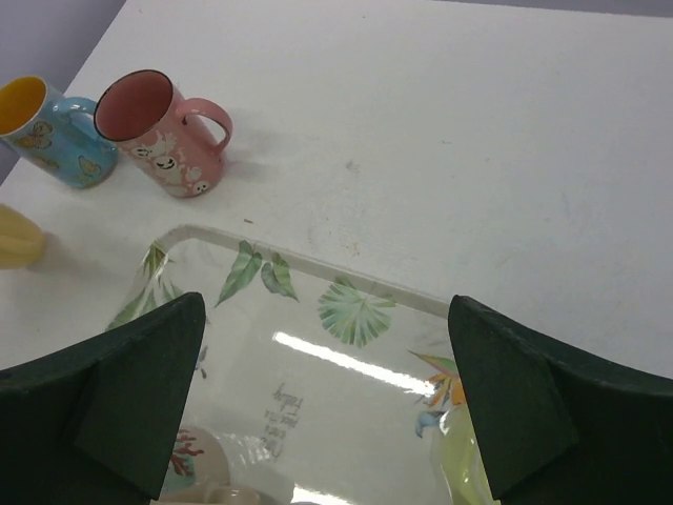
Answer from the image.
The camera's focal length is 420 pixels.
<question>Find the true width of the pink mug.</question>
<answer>about 3.6 inches</answer>
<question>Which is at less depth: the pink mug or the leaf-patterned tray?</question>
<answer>the leaf-patterned tray</answer>
